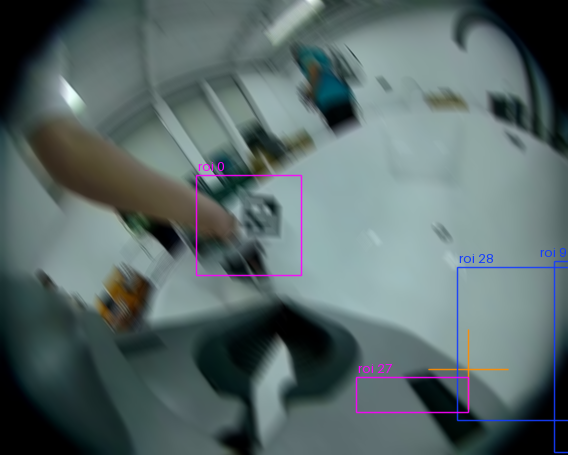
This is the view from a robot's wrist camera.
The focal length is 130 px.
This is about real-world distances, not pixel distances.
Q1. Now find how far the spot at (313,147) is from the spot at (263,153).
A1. Going straight from the spot at (263,153) to the spot at (313,147) covers 1885mm.

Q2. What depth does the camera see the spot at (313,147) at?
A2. In this image, the depth of the spot at (313,147) is roughly 392mm.

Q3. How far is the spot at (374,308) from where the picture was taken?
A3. From the lens, the spot at (374,308) is about 347mm away.

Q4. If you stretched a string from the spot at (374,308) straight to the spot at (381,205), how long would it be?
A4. The spot at (374,308) and the spot at (381,205) are 545mm apart.

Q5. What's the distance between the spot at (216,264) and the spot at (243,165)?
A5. Measured in 3D, the distance from the spot at (216,264) to the spot at (243,165) is 2945mm.

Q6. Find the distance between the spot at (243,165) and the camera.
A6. The camera depth at the spot at (243,165) is 2625mm.

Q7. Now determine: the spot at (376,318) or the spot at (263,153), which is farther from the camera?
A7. Ranking the spot at (376,318) and the spot at (263,153) by depth, the farther comes out as the spot at (263,153).

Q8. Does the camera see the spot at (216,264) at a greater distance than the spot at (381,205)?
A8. no

